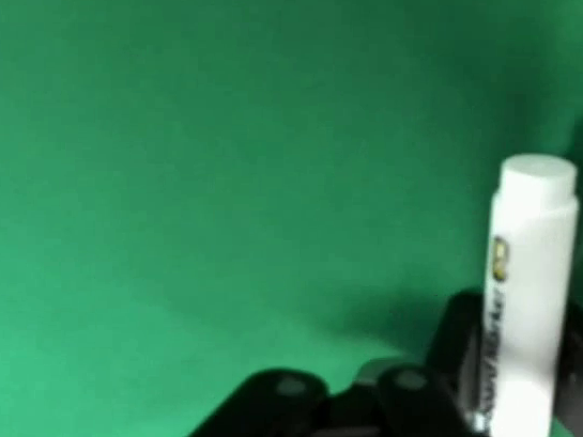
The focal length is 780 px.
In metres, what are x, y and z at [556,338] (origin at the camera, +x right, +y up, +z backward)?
(0.053, -0.024, -0.152)

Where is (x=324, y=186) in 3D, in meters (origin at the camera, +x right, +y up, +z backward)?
(0.007, 0.006, -0.158)

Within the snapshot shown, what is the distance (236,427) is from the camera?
113 mm

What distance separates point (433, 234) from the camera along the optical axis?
0.525ft

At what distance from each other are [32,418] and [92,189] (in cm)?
5.9

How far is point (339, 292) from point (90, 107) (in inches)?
2.42

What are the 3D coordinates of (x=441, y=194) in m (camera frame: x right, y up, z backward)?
(0.030, 0.005, -0.157)

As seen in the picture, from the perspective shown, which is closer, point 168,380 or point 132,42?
point 132,42

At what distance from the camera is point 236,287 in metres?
0.168

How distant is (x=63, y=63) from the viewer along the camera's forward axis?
152 mm

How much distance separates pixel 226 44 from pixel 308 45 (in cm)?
1.5

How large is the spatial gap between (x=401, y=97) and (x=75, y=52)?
61 millimetres

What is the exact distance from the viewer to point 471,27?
0.473ft

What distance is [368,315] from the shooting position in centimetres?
16.8

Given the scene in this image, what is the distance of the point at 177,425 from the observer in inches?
7.17

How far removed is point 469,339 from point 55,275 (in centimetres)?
8.6

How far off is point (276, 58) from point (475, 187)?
47 mm

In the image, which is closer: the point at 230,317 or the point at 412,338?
the point at 412,338

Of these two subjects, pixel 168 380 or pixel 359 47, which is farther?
pixel 168 380

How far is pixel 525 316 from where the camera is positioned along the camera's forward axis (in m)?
0.147

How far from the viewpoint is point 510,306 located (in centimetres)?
14.7
